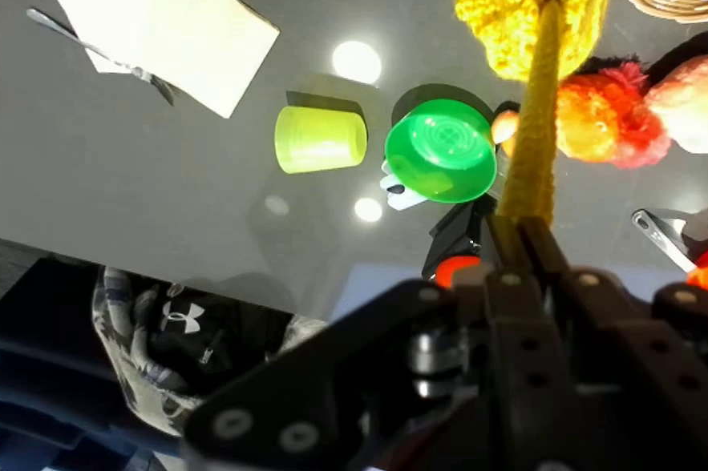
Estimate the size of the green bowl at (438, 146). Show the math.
Real span ≈ 11.5 cm
Edges: (387, 161), (492, 143)
Span in the image = sqrt((492 - 387)^2 + (161 - 143)^2) = 107 px
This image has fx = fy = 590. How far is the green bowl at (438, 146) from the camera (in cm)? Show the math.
Depth = focal length * real span / span in the image = 590 * 11.5 / 107 = 63.4 cm
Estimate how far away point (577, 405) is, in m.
0.084
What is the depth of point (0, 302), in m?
2.777
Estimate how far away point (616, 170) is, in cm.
61.0
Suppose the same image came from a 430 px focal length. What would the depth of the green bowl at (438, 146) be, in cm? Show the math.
Depth = focal length * real span / span in the image = 430 * 11.5 / 107 = 46.2 cm
